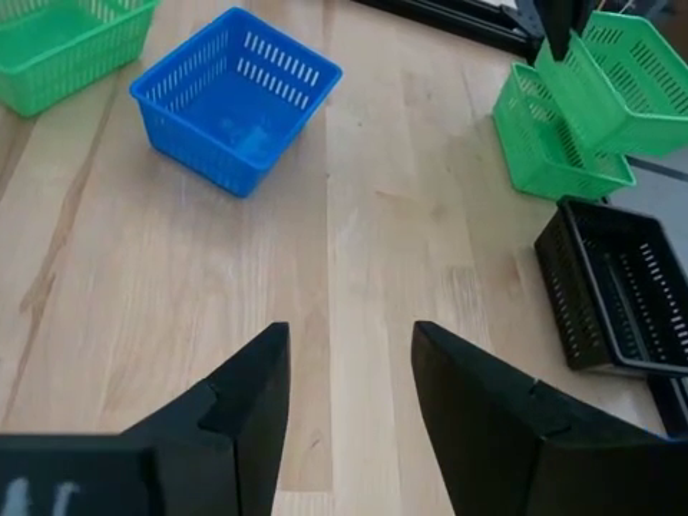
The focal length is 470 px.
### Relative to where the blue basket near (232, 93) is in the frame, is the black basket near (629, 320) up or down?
down

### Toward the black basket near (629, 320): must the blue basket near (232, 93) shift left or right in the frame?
right

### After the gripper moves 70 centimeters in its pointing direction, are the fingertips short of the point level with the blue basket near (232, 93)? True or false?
false

